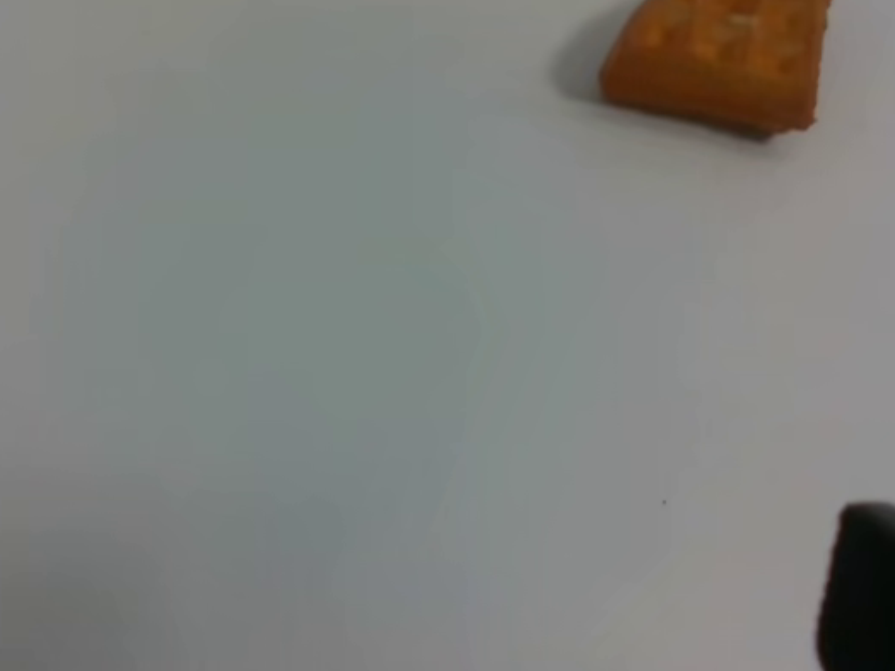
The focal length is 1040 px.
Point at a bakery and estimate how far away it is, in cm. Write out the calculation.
Location: (721, 40)
Endpoints: (627, 19), (821, 50)
Size in pixels = sqrt((821 - 627)^2 + (50 - 19)^2) = 196 px
Real size ≈ 7.7 cm
Distance = focal length * real size / size in pixels = 1040 * 7.7 / 196 = 40.9 cm
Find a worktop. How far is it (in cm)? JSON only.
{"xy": [236, 325], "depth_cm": 41.0}
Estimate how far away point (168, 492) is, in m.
0.37
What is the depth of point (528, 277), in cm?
41.9
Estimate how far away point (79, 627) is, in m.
0.35
